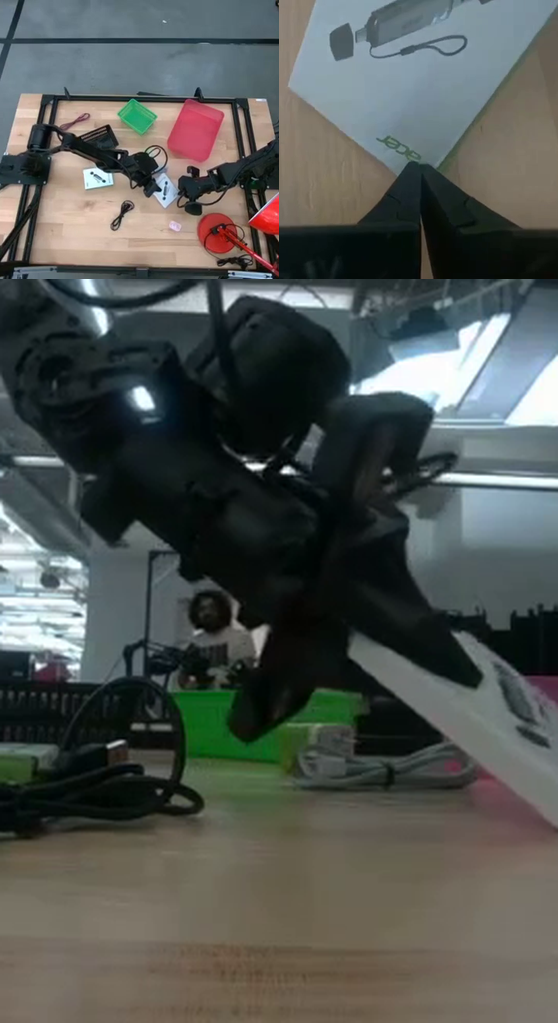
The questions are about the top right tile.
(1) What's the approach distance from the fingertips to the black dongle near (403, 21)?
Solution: 0.7 inches
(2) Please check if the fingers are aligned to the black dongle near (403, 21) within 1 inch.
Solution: no
